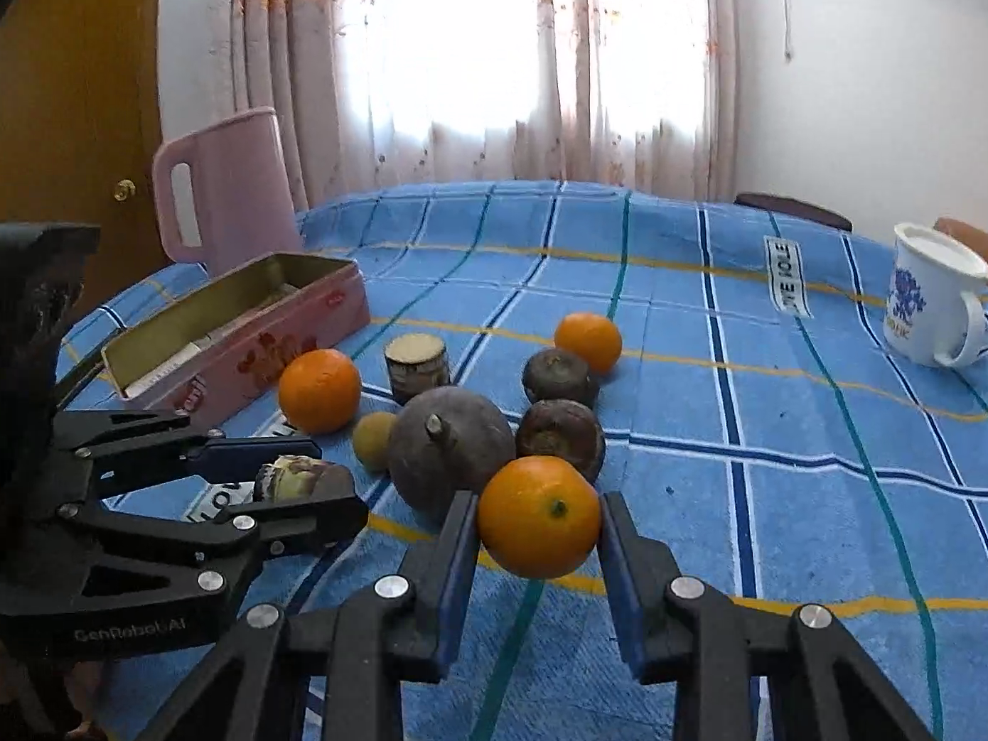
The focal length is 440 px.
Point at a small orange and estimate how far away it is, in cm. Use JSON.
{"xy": [539, 516], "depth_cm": 9.9}
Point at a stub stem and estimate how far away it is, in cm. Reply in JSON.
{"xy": [436, 425], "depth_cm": 13.0}
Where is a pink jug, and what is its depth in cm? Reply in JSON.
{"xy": [221, 185], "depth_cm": 37.8}
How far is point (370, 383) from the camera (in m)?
0.247
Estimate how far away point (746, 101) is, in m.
1.857
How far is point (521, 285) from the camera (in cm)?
35.7
